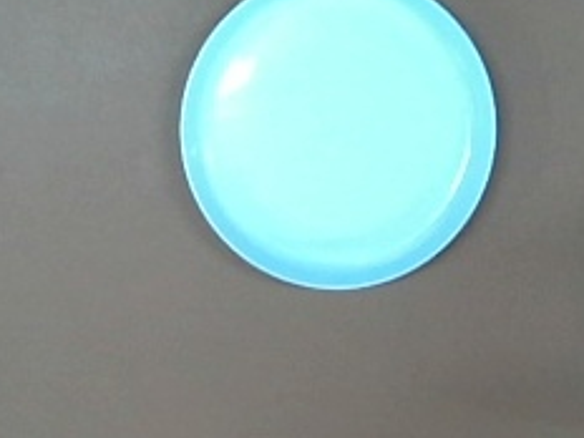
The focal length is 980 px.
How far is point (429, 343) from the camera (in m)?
0.617
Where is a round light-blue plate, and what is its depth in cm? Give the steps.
Pixel: (341, 96)
Endpoints: (182, 128), (494, 128)
Size in pixels = 494 - 182 = 312 px
Physical size ≈ 18.4 cm
Distance = focal length · physical size / size in pixels = 980 · 18.4 / 312 = 57.8 cm
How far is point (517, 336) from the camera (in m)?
0.614
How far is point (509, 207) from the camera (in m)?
0.598
